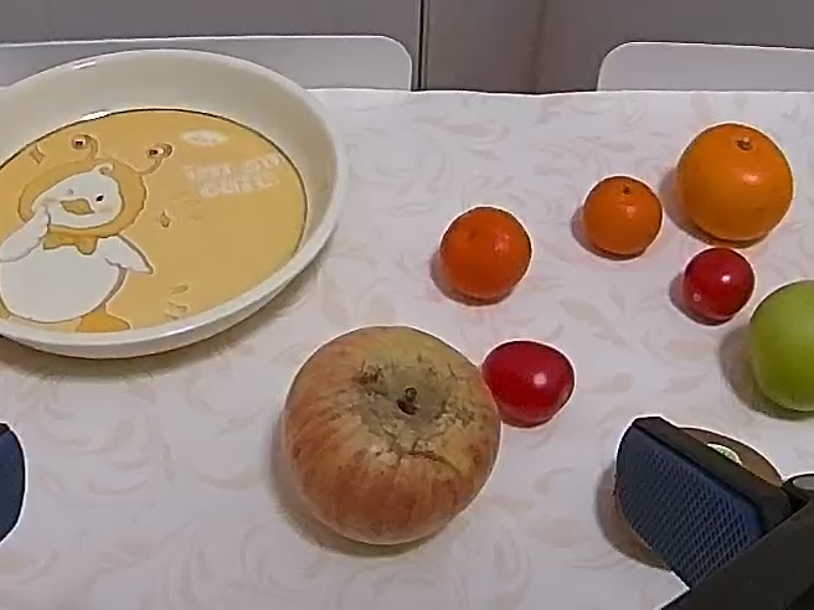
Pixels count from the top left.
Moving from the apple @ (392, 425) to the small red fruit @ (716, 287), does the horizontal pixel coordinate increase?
Yes

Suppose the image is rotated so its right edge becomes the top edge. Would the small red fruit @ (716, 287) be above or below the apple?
Above

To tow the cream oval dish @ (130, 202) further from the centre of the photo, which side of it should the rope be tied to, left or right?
Left

